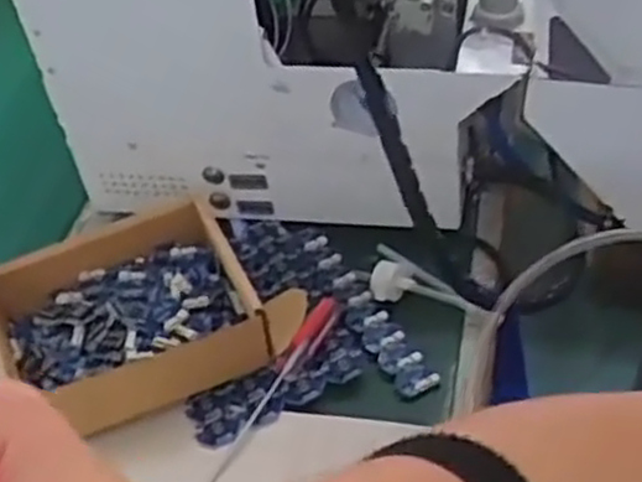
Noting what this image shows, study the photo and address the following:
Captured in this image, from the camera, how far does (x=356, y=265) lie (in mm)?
698

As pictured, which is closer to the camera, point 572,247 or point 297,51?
point 572,247

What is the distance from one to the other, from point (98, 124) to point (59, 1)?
0.097 metres

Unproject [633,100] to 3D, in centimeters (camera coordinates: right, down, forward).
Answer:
(20.4, -9.1, 58.6)

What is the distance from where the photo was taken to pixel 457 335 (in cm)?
63.6

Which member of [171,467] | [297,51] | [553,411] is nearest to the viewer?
[553,411]

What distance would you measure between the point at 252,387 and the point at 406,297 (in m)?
0.130

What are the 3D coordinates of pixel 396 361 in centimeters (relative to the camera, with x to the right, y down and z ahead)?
(5.2, 8.2, 62.2)

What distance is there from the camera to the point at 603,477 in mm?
314

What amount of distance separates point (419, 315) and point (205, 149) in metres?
0.201

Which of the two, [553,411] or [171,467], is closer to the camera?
[553,411]

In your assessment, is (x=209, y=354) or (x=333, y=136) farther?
(x=333, y=136)

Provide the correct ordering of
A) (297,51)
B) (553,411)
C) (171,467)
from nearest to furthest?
1. (553,411)
2. (171,467)
3. (297,51)

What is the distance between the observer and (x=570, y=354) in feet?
5.112

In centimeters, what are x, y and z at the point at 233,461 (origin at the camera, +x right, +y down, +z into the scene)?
(-5.6, 14.1, 58.6)

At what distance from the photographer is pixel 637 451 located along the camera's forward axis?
321mm

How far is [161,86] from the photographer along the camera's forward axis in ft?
2.154

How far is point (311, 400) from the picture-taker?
0.601m

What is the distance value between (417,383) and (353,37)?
0.835 ft

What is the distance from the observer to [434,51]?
636mm

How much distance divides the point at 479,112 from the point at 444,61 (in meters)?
0.043

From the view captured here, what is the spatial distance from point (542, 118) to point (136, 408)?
32.4 centimetres

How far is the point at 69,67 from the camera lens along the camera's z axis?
0.656 metres
